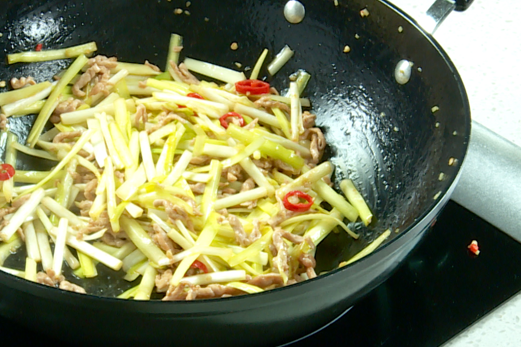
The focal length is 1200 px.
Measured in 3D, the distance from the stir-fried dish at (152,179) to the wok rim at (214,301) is 0.173 m.
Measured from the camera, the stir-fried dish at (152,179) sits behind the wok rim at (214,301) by 0.163 m.
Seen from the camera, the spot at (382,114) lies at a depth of 0.711 m.
